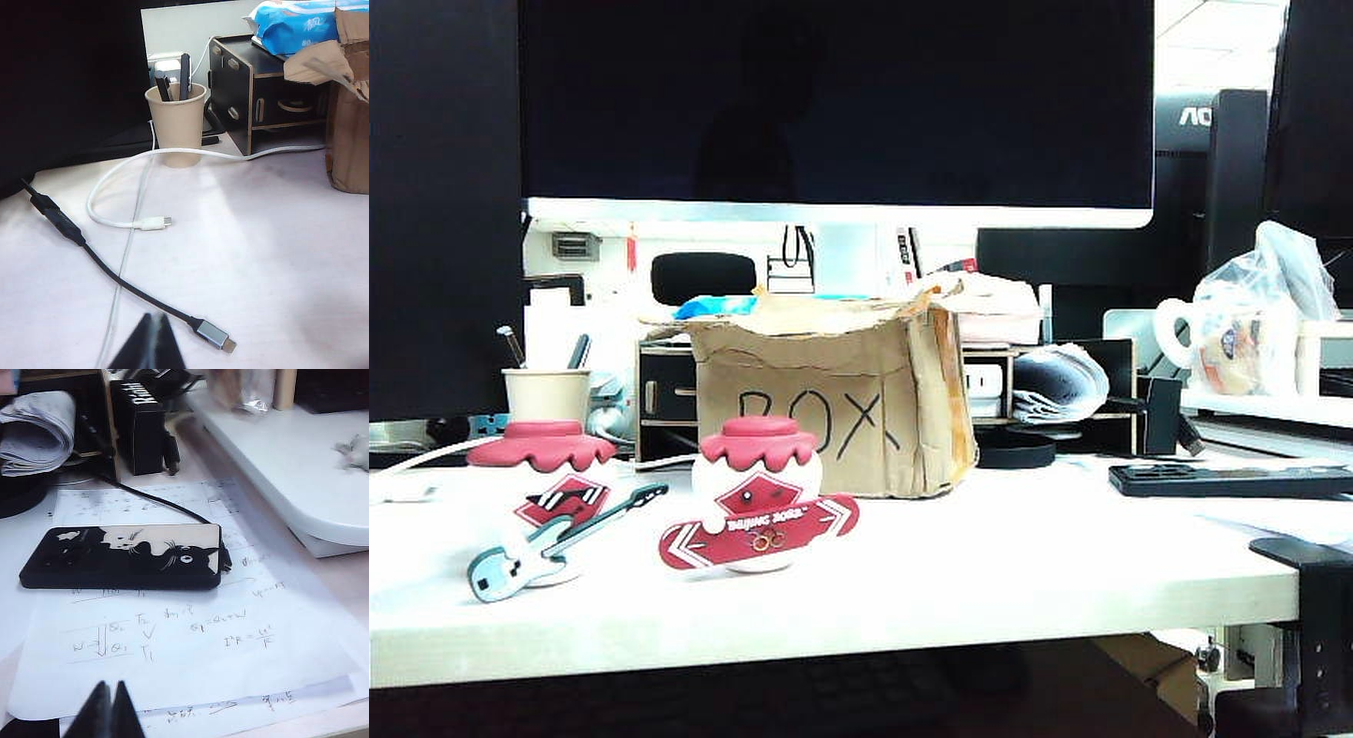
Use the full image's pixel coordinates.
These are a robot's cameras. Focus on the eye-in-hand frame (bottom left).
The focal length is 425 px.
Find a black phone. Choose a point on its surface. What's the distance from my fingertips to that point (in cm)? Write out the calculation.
Where the fingertips would meet: at (114, 687), depth ≈ 9.6 cm
Black phone: at (125, 557), depth ≈ 35.9 cm
Forward = object depth - fingertip depth = 35.9 - 9.6 = 26.3 cm
Right of the fingertips ≈ -1.5 cm
Down from the fingertips ≈ -0.6 cm
Total distance = sqrt(forward^2 + right^2 + down^2) = sqrt(26.3^2 + (-1.5)^2 + (-0.6)^2) = 26.3 cm
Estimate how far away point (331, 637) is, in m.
0.29
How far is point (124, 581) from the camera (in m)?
0.34
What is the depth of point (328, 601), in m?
0.32
